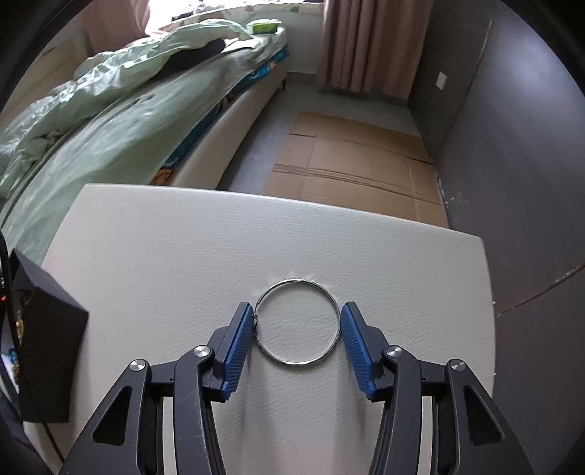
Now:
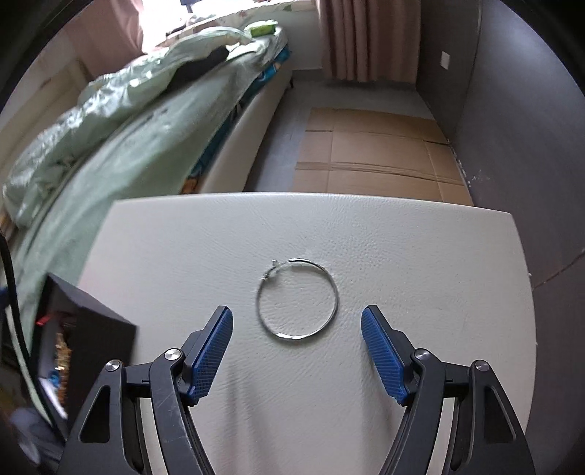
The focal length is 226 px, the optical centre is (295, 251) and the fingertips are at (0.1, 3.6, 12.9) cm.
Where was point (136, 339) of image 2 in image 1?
[87, 327]
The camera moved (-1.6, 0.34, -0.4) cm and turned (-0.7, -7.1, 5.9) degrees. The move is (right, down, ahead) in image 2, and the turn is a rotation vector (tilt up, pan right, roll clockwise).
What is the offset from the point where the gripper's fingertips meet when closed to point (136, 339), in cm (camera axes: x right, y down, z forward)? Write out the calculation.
In image 1: (87, 327)
Lens distortion: too large to triangulate
Estimated depth ≈ 13.6 cm
Right of the camera ≈ -12.7 cm
Down from the camera ≈ 7.0 cm
From the fingertips = (right, down, depth) − fingertips = (-12.7, 7.0, 13.6) − (0.1, 3.6, 12.9) = (-12.8, 3.4, 0.7) cm
Between the fingers? no
